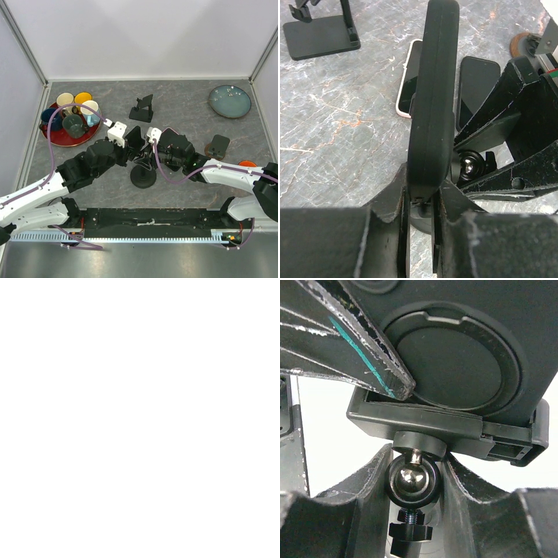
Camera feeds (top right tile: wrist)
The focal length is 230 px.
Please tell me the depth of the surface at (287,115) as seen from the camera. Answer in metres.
0.346 metres.
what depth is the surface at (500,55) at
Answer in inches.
17.3 inches.
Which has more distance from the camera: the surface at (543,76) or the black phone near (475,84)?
The black phone near (475,84).
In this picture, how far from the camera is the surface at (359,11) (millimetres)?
421 millimetres.
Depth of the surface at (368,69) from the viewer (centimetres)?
38.9 centimetres.
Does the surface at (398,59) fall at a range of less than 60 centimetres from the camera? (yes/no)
Yes.
